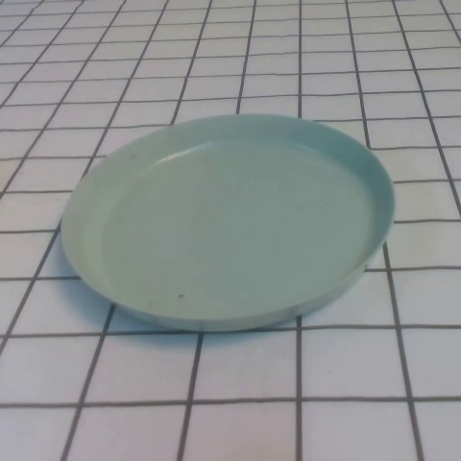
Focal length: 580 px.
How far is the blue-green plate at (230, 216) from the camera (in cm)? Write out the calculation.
Actual size ≈ 18.7 cm
Opposite edges: (61, 222), (392, 222)
Size in pixels = 392 - 61 = 331 px
Distance from the camera = focal length × actual size / size in pixels = 580 × 18.7 / 331 = 32.8 cm
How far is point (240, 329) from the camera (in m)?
0.283
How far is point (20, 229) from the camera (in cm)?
36.9
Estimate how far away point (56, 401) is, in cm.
26.7
